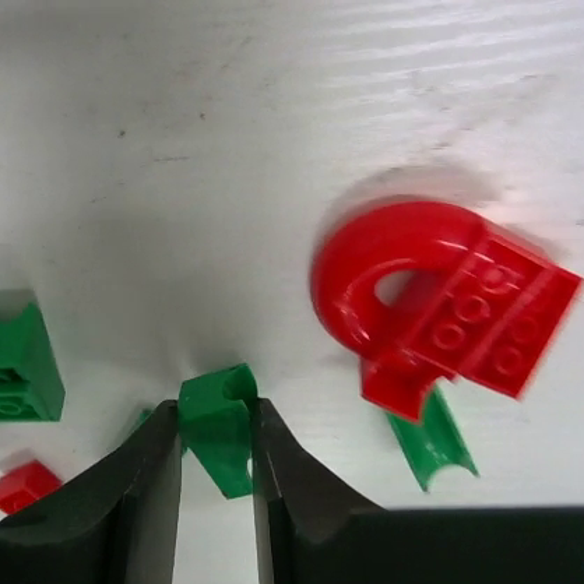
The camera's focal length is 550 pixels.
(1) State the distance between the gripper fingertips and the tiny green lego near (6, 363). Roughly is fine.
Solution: About 5 centimetres straight-line.
